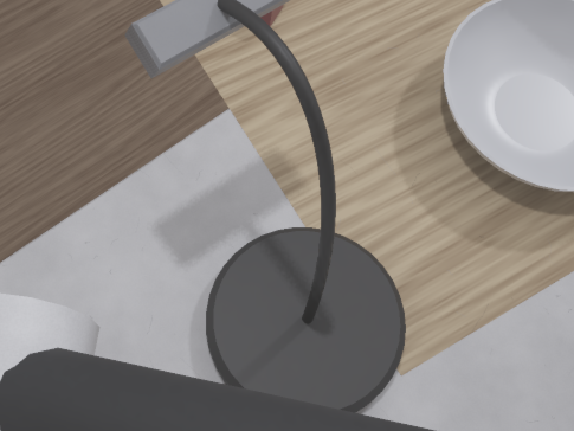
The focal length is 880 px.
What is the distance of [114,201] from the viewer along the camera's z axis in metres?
0.644

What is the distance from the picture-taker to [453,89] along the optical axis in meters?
0.684

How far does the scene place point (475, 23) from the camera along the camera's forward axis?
69.7 cm

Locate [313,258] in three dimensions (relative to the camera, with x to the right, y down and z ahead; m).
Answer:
(0.018, 0.031, 0.623)

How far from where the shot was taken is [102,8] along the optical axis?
55.86 inches

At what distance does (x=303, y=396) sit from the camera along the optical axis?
585 mm

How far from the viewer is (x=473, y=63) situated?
27.84 inches

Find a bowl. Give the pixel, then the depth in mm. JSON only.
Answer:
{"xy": [553, 91], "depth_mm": 716}

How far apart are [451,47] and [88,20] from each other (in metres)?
0.877

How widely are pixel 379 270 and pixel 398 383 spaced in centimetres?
7.9

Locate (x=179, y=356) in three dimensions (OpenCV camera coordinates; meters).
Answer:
(-0.074, 0.097, 0.605)

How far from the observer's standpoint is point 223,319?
600 mm

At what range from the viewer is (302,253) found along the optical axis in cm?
62.4
